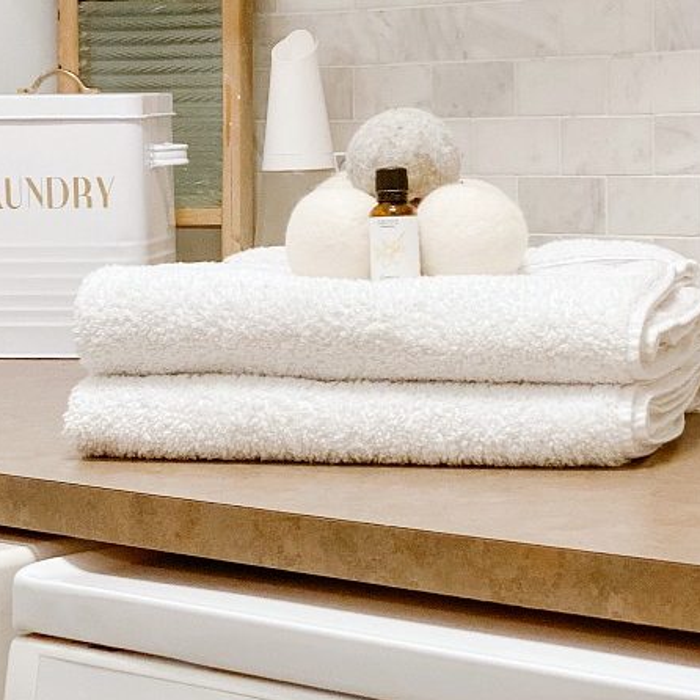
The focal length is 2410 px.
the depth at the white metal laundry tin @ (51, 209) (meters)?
About 1.84m
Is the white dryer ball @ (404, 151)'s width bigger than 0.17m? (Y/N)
N
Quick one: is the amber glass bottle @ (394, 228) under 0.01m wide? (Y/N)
N
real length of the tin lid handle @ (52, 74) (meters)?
About 0.06m
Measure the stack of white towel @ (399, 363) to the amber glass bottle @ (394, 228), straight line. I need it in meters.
About 0.11m
